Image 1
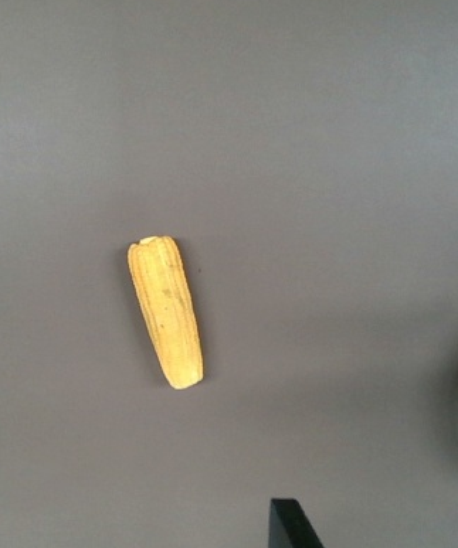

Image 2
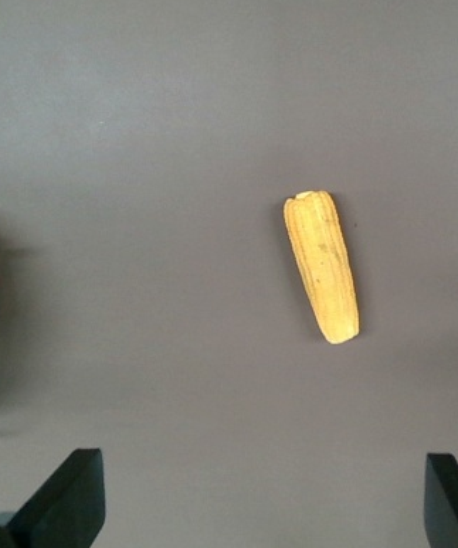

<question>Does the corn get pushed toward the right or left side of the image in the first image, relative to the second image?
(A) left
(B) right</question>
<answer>A</answer>
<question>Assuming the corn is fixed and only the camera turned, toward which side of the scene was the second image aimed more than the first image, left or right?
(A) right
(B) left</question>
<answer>B</answer>
